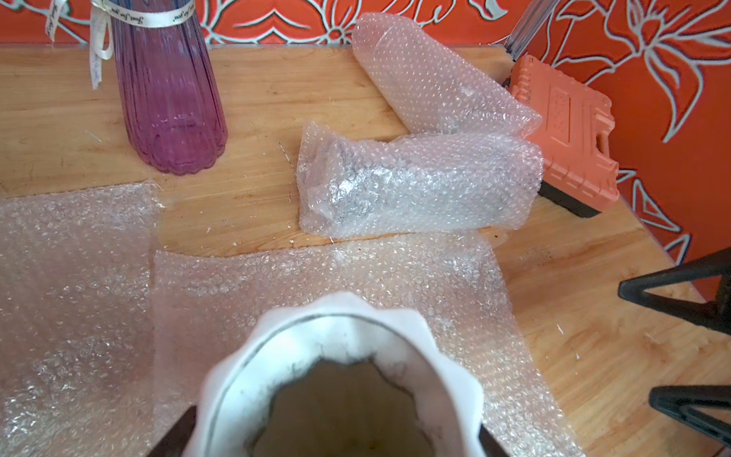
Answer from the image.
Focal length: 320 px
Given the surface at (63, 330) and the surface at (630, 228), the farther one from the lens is the surface at (630, 228).
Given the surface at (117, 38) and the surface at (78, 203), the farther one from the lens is the surface at (78, 203).
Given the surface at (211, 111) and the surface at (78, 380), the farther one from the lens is the surface at (211, 111).
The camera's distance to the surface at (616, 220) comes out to 58 cm.
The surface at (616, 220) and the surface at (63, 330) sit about 75 cm from each other.
